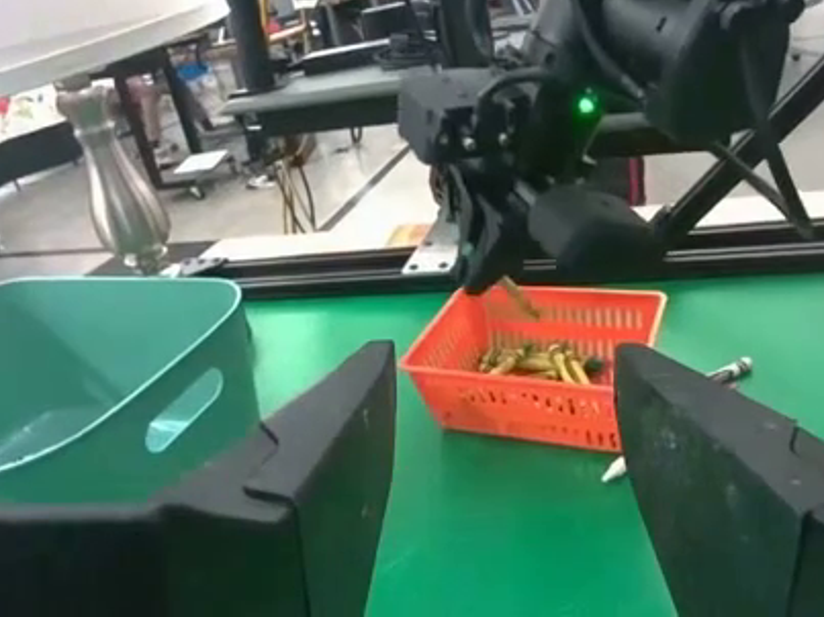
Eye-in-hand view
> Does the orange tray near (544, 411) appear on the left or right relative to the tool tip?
The orange tray near (544, 411) lies to the gripper's right.
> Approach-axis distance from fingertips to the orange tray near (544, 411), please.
Looking down the gripper's axis, the fingertips are behind the orange tray near (544, 411) by 0.243 meters.
